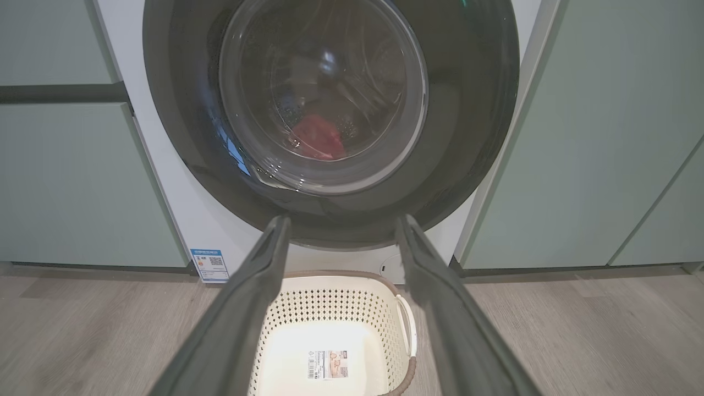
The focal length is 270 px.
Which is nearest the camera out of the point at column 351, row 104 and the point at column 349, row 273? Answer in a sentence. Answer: Of the point at column 351, row 104 and the point at column 349, row 273, the lower depth value goes to the point at column 351, row 104.
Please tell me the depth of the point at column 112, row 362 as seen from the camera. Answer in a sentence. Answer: The camera is separated from the point at column 112, row 362 by 53.6cm.
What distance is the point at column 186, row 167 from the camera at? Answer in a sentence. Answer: The range from the camera to the point at column 186, row 167 is 47.0cm.
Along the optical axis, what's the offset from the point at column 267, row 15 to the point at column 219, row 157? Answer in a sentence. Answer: Subtracting the depth of the point at column 267, row 15 from that of the point at column 219, row 157 gives 7.6cm.
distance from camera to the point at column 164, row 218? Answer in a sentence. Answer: The picture puts the point at column 164, row 218 at a depth of 54.1cm.
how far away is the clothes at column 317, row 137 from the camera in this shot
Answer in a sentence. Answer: Seen from the camera, the clothes at column 317, row 137 lie at a depth of 47.8cm.
